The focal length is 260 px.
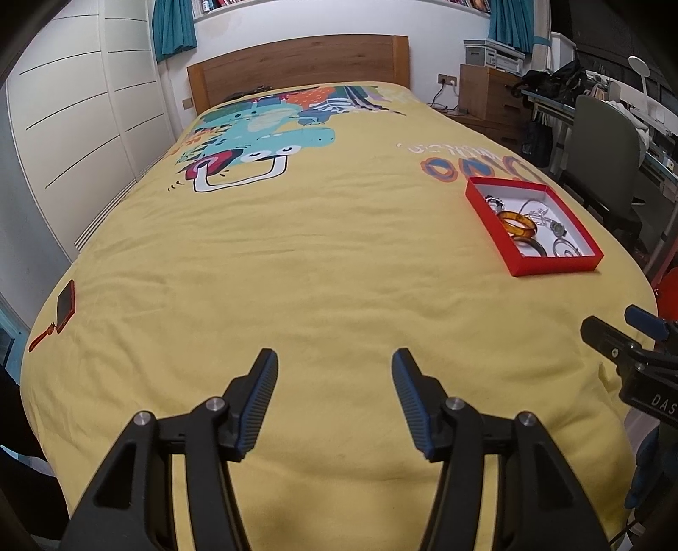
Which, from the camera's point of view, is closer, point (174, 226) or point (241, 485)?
point (241, 485)

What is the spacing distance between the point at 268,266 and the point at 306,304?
0.09 meters

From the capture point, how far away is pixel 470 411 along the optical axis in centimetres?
6.9

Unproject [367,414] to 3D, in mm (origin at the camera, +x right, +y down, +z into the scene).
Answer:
(27, 109, 200)

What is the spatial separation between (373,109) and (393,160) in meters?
0.74

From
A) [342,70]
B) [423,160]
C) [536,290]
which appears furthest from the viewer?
[342,70]

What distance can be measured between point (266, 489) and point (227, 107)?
5.696 feet

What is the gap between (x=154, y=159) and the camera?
1.31m

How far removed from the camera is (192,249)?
1.225 feet

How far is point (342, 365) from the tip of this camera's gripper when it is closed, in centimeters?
11.1

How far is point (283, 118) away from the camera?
0.98 metres

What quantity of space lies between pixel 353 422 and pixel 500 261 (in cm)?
27.7

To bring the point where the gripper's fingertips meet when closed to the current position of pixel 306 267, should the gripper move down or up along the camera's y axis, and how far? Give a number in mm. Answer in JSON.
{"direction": "up", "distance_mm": 58}

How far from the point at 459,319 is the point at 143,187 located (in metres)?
0.99

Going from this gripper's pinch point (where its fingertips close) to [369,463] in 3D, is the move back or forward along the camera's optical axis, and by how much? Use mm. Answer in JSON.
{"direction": "forward", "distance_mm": 41}

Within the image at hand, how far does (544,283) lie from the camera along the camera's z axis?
0.27 meters

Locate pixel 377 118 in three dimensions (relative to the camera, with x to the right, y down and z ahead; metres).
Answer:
(0.166, -0.658, 0.861)

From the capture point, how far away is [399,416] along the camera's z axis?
19.6 centimetres

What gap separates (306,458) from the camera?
0.18 metres

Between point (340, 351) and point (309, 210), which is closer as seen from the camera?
point (340, 351)

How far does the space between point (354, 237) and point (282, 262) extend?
0.10 m

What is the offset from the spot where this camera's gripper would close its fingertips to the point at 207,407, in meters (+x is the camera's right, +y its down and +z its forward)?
(-0.041, 0.005, -0.060)

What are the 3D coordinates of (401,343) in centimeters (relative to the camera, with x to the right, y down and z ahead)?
(6.4, 5.5, 24.1)

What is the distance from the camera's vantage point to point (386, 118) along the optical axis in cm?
86.5

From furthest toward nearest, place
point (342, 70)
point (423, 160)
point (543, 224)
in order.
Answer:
point (342, 70)
point (423, 160)
point (543, 224)

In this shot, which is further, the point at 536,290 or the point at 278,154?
the point at 278,154

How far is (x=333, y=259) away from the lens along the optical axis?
12.84 inches
